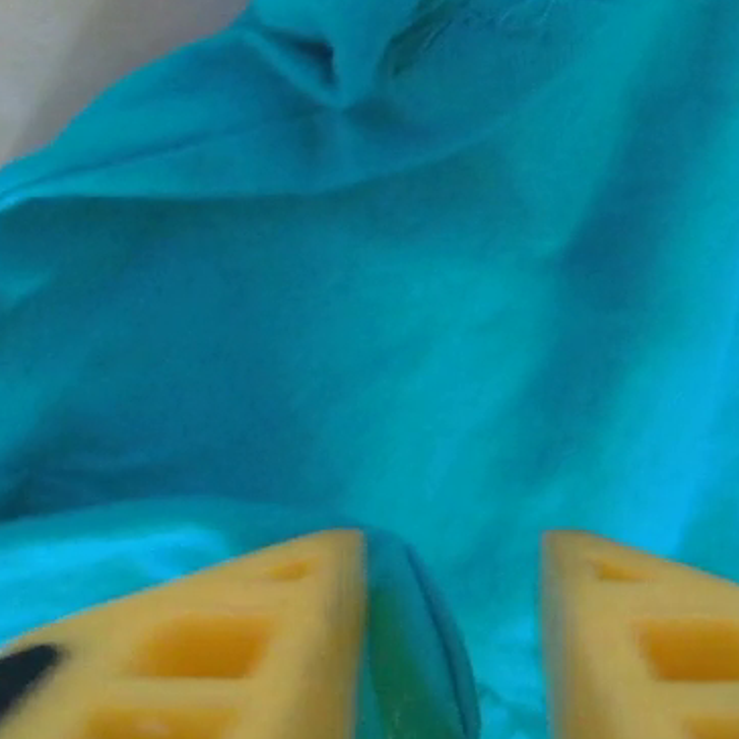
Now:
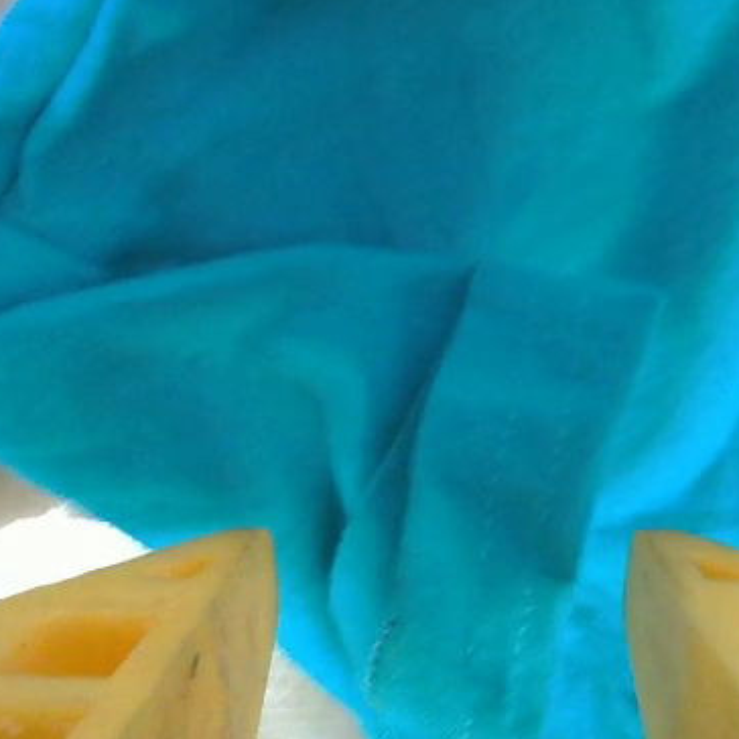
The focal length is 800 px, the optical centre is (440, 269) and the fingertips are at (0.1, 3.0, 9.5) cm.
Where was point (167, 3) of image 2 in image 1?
[27, 270]
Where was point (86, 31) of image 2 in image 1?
out of view
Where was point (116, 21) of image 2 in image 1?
out of view
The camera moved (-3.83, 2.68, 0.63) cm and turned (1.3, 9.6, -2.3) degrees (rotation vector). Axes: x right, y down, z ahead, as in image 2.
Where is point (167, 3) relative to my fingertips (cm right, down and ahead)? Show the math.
In image 1: (27, 270)
Lens distortion: small
Without the rotation = (27, 270) rotated by (-1.3, -9.6, 2.3) degrees = (-161, 268)
Parallax in x = -161 - 167 = -328 px
Pixels from centre = -161 - 440 = -601 px
Depth = (focal length · move right - pixels from centre · move ahead) / parallax = (800 · (-3.83) - (-601) · 0.63) / (-328) = (-3064 - (-378.63)) / (-328) = -2685.37 / (-328) = 8.2 cm
Right of the camera = (x - centre x) · depth / focal length = (167 - 440) · 8.2 / 800 = -2.8 cm
Down from the camera = (y - centre y) · depth / focal length = (3 - 269) · 8.2 / 800 = -2.7 cm
Offset = (right, down, depth) - fingertips = (-2.8, -2.7, 8.2) - (0.1, 3.0, 9.5) = (-2.9, -5.7, -1.3) cm
Between the fingers? no
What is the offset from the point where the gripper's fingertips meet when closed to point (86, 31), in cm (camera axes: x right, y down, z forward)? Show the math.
In image 1: out of view, so can't triangulate
Depth ≈ 8.2 cm
Right of the camera = (x - centre x) · depth / focal length = (86 - 440) · 8.2 / 800 = -3.6 cm
Down from the camera = (y - centre y) · depth / focal length = (31 - 269) · 8.2 / 800 = -2.4 cm
Offset = (right, down, depth) - fingertips = (-3.6, -2.4, 8.2) - (0.1, 3.0, 9.5) = (-3.7, -5.4, -1.3) cm
Between the fingers? no
